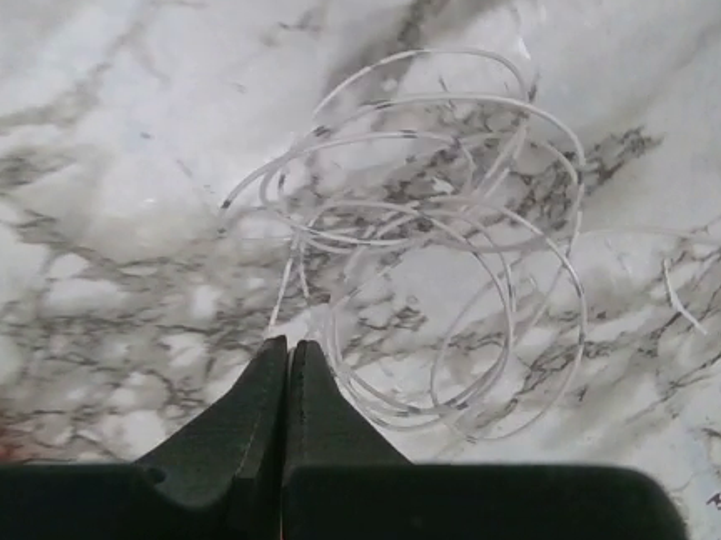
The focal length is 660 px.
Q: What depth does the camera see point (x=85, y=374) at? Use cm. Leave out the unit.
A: 28.4
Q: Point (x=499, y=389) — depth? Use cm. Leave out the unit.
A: 29.5
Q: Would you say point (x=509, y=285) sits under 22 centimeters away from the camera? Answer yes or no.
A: No
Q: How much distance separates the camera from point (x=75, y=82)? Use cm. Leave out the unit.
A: 26.2
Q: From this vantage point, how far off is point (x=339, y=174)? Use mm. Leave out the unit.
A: 274
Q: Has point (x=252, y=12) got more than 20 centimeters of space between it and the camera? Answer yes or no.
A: Yes
